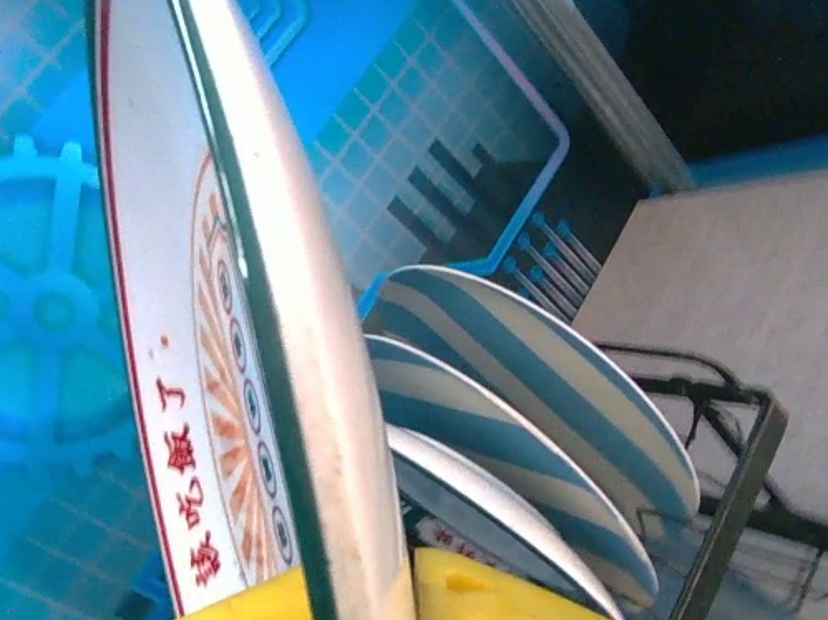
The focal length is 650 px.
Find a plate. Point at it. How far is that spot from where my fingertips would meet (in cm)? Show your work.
Where the fingertips would meet: pixel (395, 584), depth ≈ 9.3 cm
Plate: pixel (503, 340), depth ≈ 31.9 cm
Ahead = object depth - fingertip depth = 31.9 - 9.3 = 22.6 cm
Right of the fingertips ≈ 5.6 cm
Down from the fingertips ≈ -3.8 cm
Total distance = √(ahead² + right² + down²) = √(22.6² + 5.6² + (-3.8)²) = 23.6 cm
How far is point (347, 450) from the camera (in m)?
0.053
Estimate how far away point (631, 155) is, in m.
0.874
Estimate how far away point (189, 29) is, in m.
0.058
